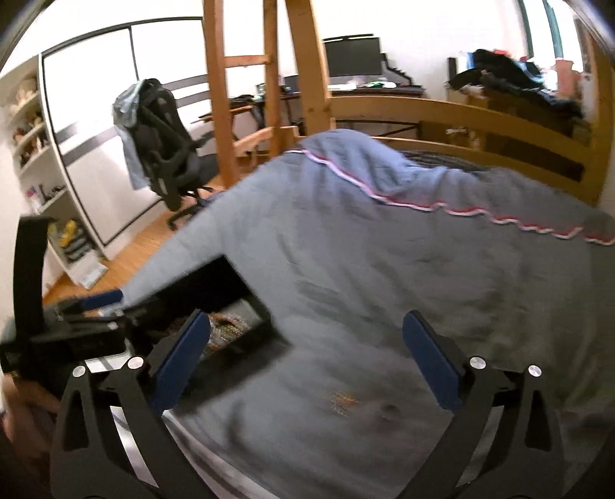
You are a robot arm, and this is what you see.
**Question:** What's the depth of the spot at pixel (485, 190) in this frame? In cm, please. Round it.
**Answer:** 40 centimeters

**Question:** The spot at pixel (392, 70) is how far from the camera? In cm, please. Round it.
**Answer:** 133 centimeters

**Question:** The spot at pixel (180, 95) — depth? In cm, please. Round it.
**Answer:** 172 centimeters

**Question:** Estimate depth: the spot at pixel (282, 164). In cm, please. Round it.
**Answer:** 48 centimeters

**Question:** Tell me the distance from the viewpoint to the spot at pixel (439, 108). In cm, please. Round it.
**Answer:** 54 centimeters

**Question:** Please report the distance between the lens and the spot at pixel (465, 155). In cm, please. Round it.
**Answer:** 58 centimeters

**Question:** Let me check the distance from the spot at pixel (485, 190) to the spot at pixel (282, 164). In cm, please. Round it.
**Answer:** 45 centimeters

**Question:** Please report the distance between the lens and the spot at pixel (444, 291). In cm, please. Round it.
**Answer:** 28 centimeters

